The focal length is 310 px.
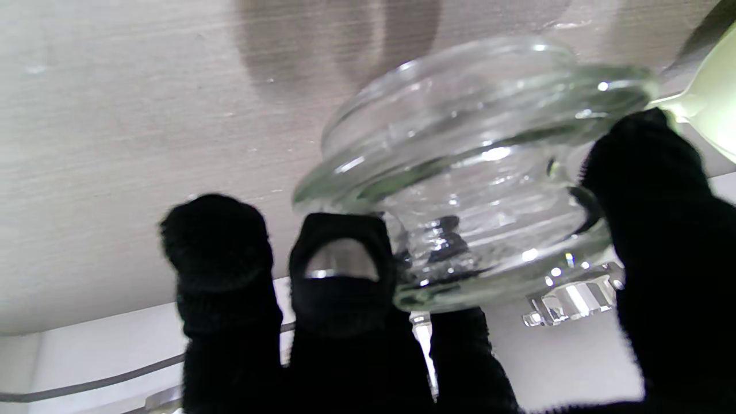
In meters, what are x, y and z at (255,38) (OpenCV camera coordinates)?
(-0.040, -0.055, 0.104)

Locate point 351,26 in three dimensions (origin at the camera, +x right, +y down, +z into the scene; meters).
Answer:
(-0.008, -0.061, 0.108)

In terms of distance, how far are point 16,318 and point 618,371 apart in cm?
70.2

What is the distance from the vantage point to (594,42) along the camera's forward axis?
0.145 m

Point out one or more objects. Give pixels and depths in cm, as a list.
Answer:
- table (153, 130): 13.0 cm

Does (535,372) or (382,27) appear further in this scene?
(535,372)

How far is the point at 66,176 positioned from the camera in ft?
0.473

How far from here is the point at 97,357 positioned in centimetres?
41.1

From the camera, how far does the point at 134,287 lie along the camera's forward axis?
13.05 inches

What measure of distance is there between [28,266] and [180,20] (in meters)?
0.252

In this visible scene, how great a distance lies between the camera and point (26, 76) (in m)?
0.097

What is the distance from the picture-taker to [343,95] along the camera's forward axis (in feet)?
0.454

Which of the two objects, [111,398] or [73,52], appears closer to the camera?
[73,52]

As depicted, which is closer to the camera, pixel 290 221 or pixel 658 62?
pixel 658 62

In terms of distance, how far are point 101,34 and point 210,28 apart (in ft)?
0.099

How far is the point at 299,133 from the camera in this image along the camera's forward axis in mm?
156

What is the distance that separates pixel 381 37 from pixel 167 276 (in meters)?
0.327

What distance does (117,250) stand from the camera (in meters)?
0.233
